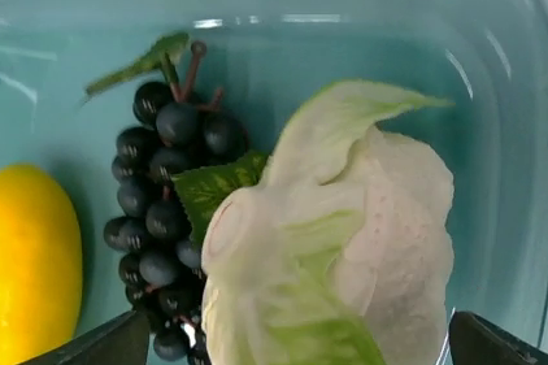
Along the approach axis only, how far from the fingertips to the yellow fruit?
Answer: 0.062 m
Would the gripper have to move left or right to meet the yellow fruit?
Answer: left
